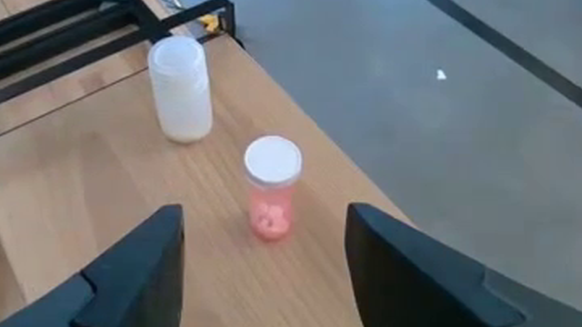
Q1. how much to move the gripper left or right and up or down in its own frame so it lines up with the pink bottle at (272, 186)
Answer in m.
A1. Right: 0.011 meters, down: 0.051 meters

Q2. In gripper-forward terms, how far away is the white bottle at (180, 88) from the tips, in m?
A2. 0.188 meters

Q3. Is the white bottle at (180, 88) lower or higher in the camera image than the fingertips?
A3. Higher

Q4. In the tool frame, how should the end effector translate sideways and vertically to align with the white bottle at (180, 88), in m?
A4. Left: 0.036 meters, down: 0.023 meters

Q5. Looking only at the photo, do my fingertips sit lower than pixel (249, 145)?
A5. Yes

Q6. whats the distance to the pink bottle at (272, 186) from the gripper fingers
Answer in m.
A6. 0.132 meters

